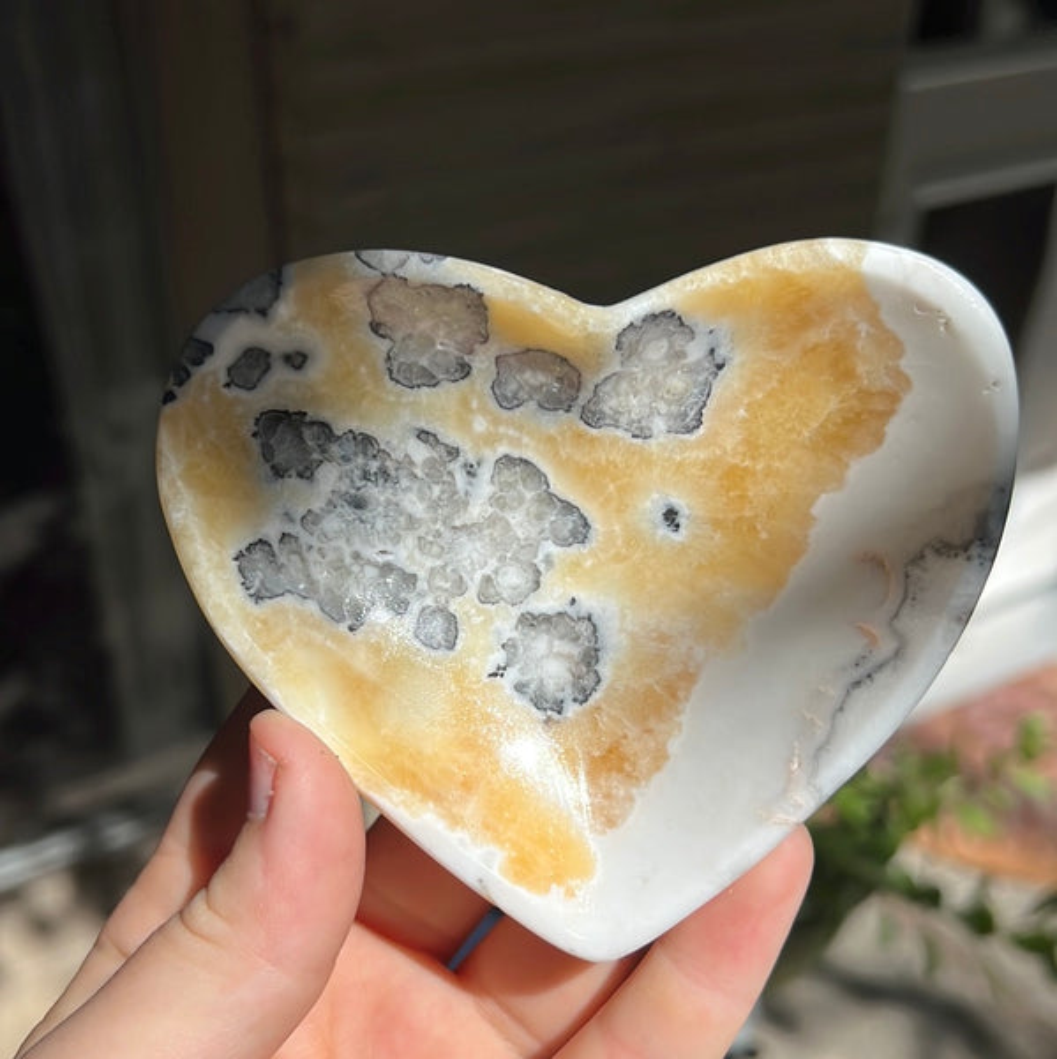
how wide the heart-shaped stone dish is?
a. 17 centimeters b. 12 centimeters
Answer:
b.
From the camera, how far is the heart-shaped stone dish?
a. 57 centimeters b. 28 centimeters
Answer:
b.
